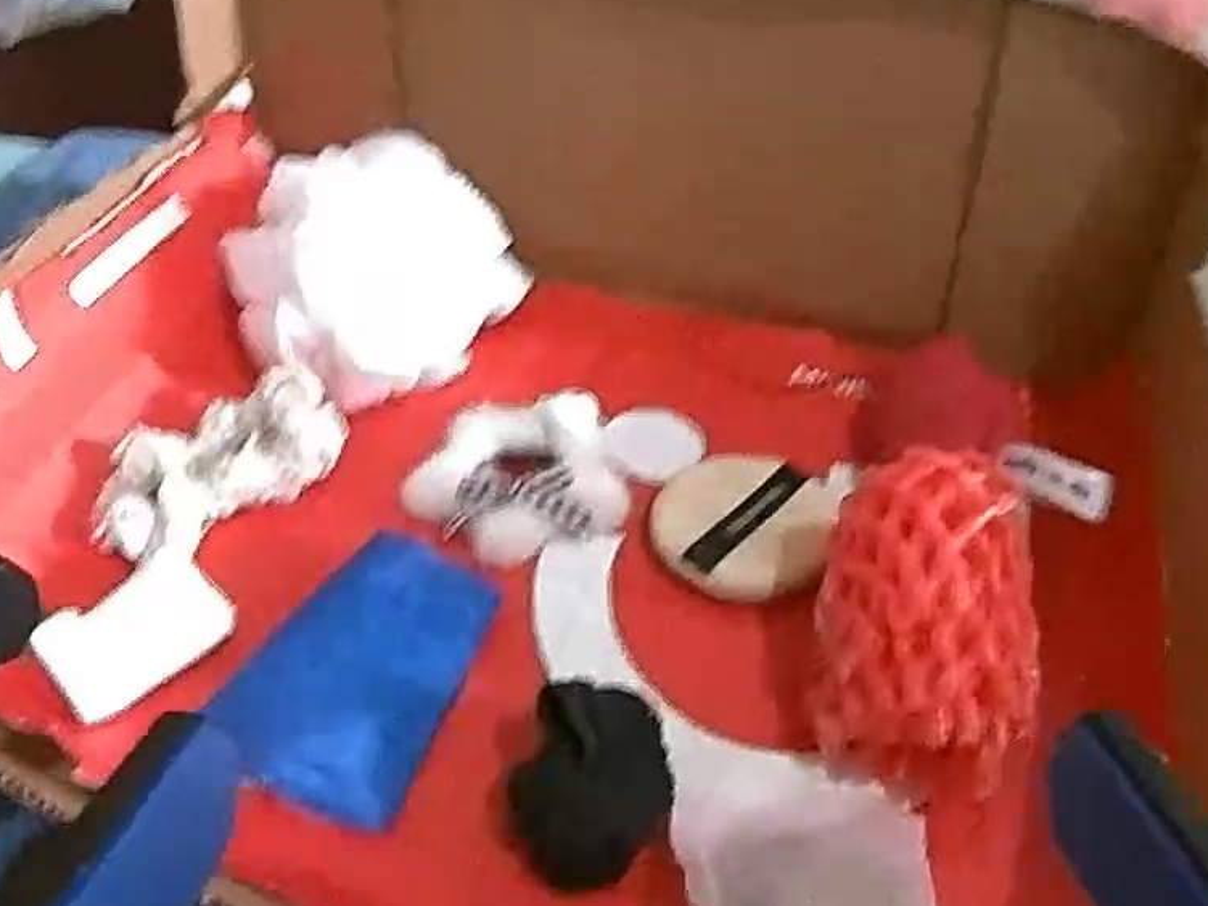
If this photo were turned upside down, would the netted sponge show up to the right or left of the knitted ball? Left
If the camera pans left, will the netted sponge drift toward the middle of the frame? No
